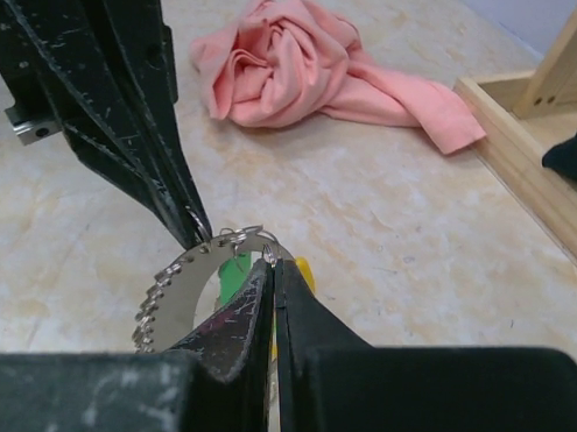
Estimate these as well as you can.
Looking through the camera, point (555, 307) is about 14.4in away.
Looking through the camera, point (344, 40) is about 20.1in away.
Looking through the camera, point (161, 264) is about 13.5in away.
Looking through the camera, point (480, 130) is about 18.1in away.
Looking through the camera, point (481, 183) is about 18.0in away.
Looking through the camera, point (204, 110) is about 18.6in away.
